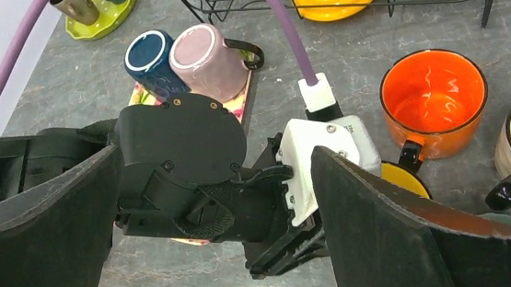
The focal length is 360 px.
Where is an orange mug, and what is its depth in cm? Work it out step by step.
Position in the image: (434, 104)
Opposite edges: (434, 50), (434, 158)
Size in the image = 158 - 50 = 108 px
Real size: about 10.9 cm
Depth = focal length * real size / size in the image = 360 * 10.9 / 108 = 36.3 cm
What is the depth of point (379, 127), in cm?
42.0
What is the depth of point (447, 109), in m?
0.380
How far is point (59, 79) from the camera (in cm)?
75.8
